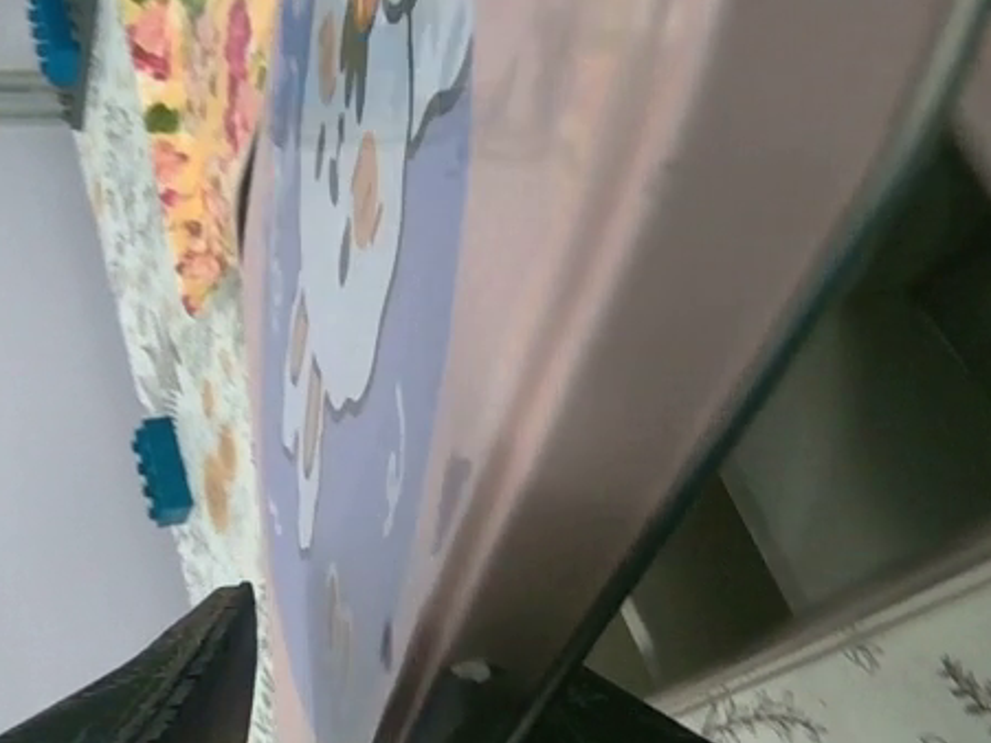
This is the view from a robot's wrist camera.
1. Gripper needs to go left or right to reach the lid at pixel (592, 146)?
The lateral correction needed for the lid at pixel (592, 146) is to the right.
